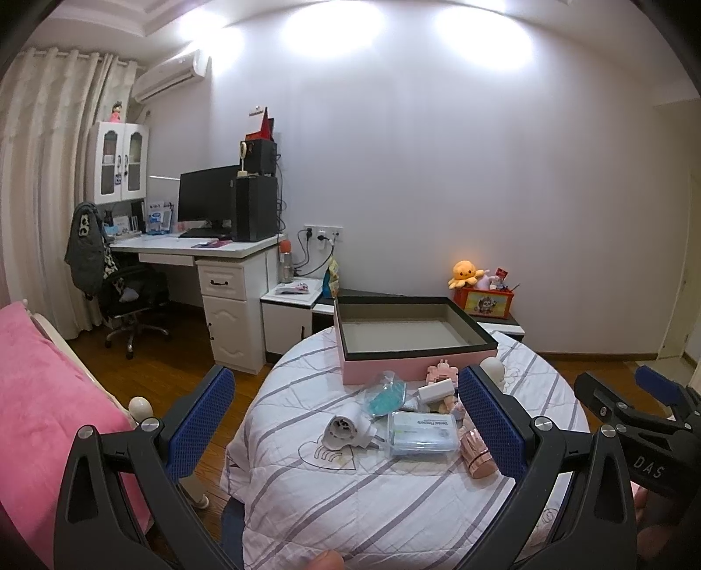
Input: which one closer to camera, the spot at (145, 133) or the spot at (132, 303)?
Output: The spot at (132, 303)
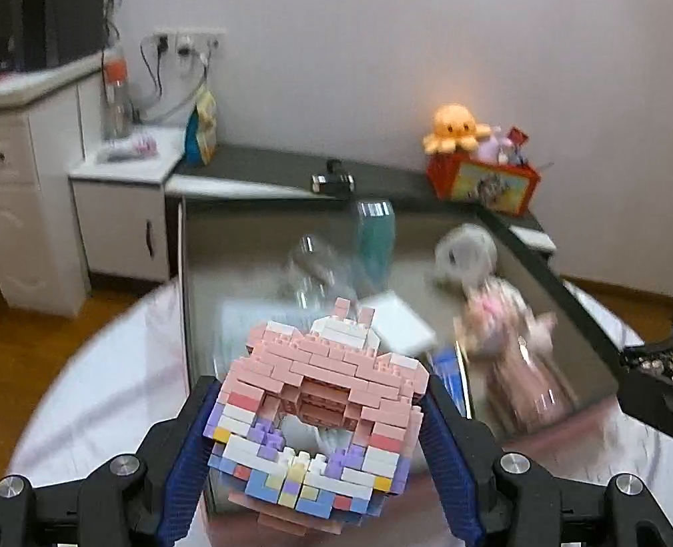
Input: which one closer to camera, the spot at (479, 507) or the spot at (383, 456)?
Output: The spot at (479, 507)
